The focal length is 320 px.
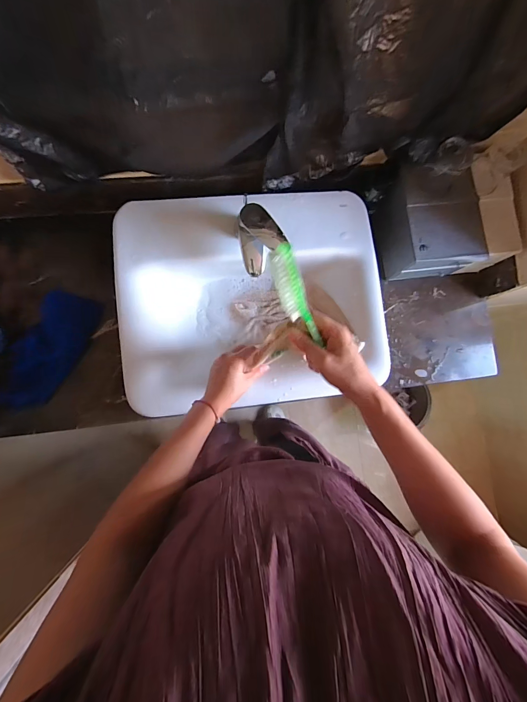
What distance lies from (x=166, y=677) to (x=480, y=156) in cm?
92.1

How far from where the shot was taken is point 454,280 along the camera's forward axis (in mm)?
827

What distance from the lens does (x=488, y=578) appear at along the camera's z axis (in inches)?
13.18

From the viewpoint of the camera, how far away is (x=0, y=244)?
70.8 cm

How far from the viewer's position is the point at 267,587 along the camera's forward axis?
0.218 m

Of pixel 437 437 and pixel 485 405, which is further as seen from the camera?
pixel 437 437

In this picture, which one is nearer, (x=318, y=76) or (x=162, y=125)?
(x=318, y=76)

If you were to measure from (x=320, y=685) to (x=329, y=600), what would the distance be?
0.042 m

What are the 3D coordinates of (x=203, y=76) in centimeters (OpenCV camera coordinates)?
(-8.0, -36.6, 43.0)

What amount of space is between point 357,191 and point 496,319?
0.910 metres

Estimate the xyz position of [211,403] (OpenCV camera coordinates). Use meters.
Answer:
(-0.083, 0.083, 0.512)

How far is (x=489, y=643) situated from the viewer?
0.659ft

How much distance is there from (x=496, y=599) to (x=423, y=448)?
0.481ft

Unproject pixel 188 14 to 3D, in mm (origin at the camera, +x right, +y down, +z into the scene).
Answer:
(-82, -368, 353)

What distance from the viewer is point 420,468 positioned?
378mm

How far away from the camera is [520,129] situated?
2.159ft

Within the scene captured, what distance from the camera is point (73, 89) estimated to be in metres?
0.425

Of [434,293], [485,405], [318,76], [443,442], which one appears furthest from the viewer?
[443,442]

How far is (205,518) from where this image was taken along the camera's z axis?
300mm

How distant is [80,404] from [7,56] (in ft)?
1.842

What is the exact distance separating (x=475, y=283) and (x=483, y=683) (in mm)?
821

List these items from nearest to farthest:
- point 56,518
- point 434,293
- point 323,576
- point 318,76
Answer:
point 323,576 < point 318,76 < point 56,518 < point 434,293

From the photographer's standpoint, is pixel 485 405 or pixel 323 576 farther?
pixel 485 405
